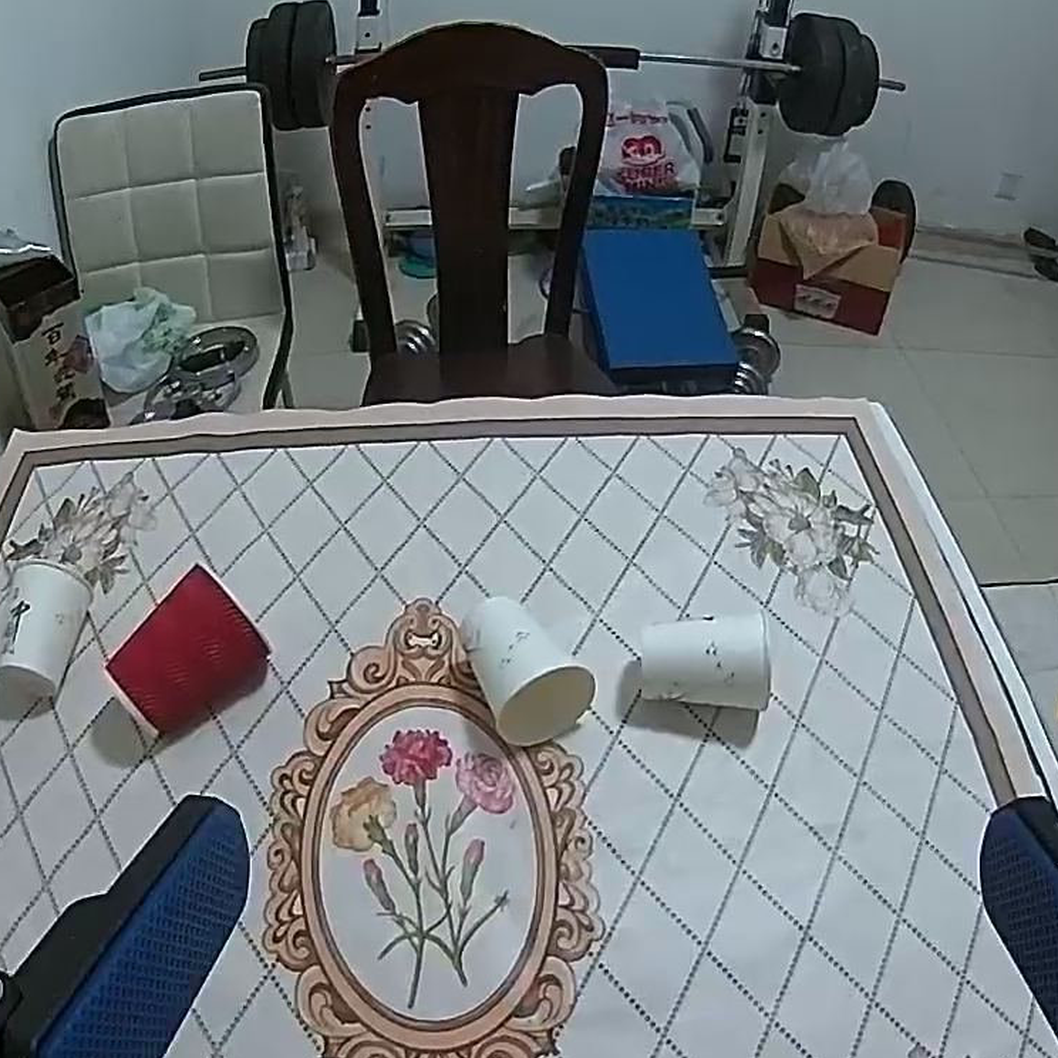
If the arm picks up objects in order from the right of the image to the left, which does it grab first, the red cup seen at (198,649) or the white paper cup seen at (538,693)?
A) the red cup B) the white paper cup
B
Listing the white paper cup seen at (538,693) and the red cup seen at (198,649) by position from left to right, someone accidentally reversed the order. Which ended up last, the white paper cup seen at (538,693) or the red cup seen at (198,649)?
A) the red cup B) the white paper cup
A
